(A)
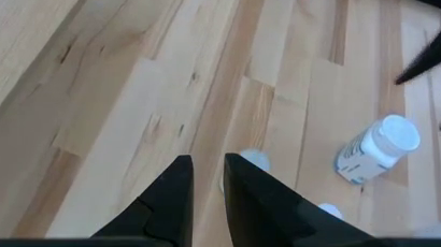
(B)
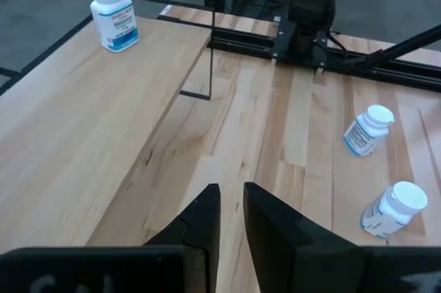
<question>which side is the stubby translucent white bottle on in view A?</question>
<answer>right</answer>
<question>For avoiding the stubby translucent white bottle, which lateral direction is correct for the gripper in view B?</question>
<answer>left</answer>
